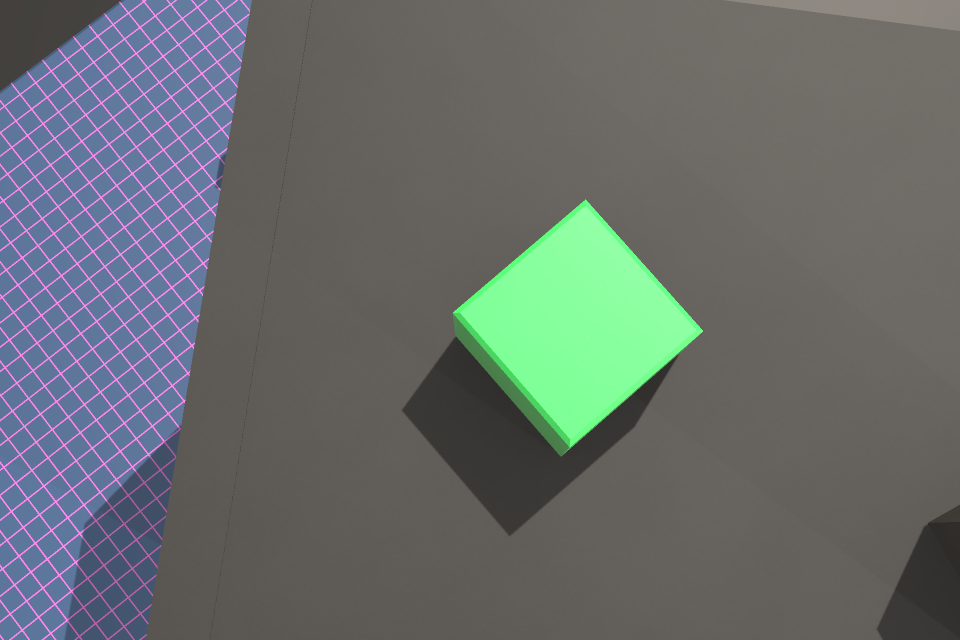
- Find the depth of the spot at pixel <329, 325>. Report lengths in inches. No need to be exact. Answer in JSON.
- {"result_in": 14}
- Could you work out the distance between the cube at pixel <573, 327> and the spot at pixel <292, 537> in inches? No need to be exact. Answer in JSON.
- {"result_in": 3}
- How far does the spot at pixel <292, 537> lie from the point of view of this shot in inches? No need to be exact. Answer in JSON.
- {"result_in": 14}
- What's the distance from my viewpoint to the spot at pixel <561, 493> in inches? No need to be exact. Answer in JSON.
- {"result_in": 14}
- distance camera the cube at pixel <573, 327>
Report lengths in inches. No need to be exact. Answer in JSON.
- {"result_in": 12}
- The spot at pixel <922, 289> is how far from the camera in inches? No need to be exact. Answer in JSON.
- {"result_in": 14}
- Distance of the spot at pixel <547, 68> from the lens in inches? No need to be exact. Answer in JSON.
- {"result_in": 14}
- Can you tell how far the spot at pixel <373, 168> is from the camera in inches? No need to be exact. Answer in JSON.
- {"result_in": 14}
